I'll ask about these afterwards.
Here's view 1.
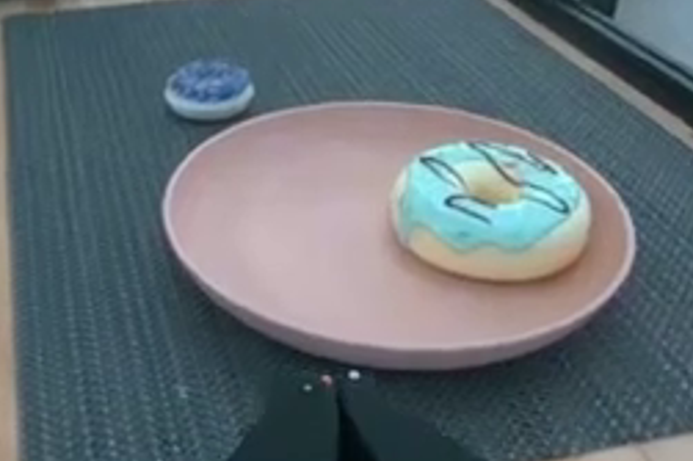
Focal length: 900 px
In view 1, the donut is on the right.
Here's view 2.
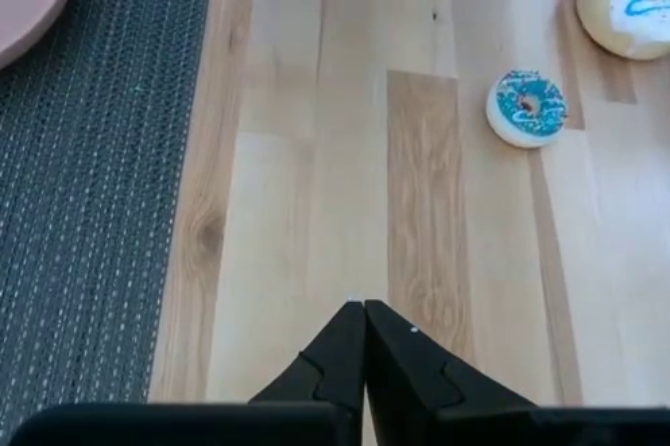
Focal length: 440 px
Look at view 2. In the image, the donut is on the right.
